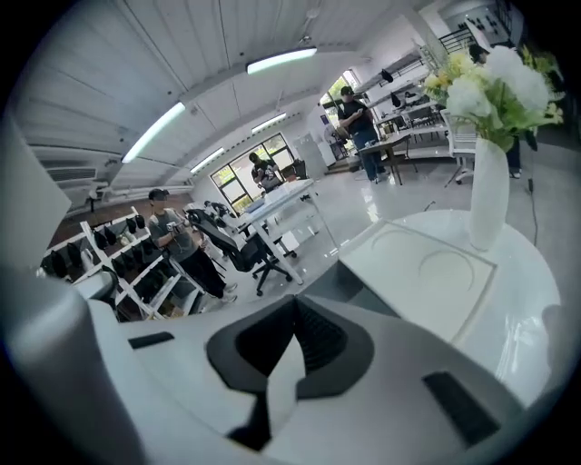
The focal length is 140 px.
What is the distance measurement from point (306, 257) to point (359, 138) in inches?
85.70

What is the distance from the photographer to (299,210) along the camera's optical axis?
123.1 centimetres

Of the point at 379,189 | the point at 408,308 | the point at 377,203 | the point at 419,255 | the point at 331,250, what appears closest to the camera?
the point at 408,308

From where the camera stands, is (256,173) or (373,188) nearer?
(373,188)

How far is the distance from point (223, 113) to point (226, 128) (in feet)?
2.058

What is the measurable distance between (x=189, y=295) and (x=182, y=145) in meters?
3.279

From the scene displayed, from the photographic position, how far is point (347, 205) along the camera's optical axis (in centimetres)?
215.7

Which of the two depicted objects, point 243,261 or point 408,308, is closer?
point 408,308

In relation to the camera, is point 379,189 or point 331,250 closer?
point 331,250

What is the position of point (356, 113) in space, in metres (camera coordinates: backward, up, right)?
(-1.688, 1.848, 0.988)

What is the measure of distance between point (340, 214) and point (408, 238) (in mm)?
1889

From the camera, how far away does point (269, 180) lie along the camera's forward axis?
265.3cm

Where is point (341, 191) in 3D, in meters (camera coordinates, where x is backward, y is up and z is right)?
(-2.822, 0.802, 1.024)

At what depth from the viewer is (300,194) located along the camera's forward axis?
1008 millimetres

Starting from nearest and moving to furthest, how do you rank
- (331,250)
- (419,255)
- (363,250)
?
(419,255) → (363,250) → (331,250)

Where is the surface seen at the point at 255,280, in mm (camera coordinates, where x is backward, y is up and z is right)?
(-1713, -699, -524)

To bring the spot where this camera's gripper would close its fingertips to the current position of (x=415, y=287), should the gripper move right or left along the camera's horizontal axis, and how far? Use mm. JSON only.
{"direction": "right", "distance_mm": 170}

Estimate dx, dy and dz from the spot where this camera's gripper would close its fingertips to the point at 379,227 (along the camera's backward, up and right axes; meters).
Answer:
(-0.161, 0.054, 0.191)

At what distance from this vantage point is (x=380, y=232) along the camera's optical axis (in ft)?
0.845

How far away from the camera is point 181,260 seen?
131.6cm

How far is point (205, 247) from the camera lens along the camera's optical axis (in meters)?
2.875

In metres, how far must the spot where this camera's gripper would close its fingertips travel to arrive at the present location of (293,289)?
1.264

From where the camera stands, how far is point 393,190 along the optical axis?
5.763 ft

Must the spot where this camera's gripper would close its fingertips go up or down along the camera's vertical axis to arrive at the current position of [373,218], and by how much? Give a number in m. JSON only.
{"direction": "up", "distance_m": 0.169}

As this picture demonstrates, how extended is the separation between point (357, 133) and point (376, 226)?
8.234ft

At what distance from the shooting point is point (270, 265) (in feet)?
4.913

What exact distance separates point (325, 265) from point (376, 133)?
7.796 feet
